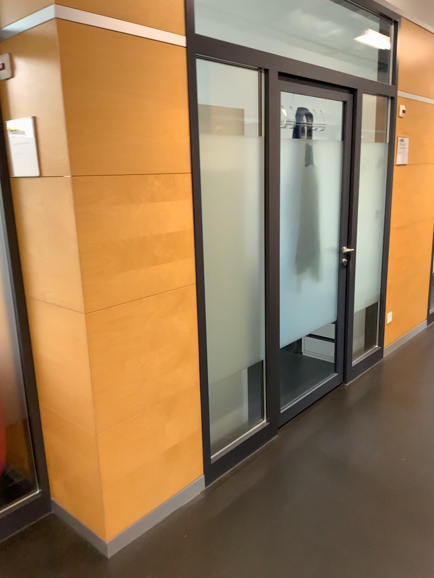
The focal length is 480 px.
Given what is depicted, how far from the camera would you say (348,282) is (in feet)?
11.3

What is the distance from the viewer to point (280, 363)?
154 inches

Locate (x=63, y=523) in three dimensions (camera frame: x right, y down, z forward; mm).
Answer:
(-705, 1115, 2217)

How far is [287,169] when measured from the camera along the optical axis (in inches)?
114

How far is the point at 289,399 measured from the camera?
3291 mm

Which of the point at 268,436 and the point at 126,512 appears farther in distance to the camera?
the point at 268,436

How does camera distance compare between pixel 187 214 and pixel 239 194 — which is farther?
pixel 239 194

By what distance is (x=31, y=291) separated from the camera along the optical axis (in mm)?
1933

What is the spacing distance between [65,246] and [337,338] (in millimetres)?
2258

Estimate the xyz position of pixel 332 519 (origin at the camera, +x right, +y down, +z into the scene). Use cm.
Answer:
(53, 109, 220)

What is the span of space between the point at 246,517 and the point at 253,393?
3.81 feet

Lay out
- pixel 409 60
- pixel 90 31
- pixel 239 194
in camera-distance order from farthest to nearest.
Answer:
pixel 409 60 → pixel 239 194 → pixel 90 31

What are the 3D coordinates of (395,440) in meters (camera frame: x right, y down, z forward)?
(1.05, 0.93, 2.82)

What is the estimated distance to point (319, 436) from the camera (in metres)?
2.90

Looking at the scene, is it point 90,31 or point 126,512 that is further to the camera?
point 126,512

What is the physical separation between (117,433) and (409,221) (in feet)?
9.76

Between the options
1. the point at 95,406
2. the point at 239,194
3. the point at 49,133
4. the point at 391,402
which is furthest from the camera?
the point at 391,402

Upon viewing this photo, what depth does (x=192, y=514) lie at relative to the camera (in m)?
2.27

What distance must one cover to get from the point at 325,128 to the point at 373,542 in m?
3.38

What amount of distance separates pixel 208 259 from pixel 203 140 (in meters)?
0.59

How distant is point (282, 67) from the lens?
8.32 feet

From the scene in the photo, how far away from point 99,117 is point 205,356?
1.26 metres

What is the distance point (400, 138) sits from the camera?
12.3ft
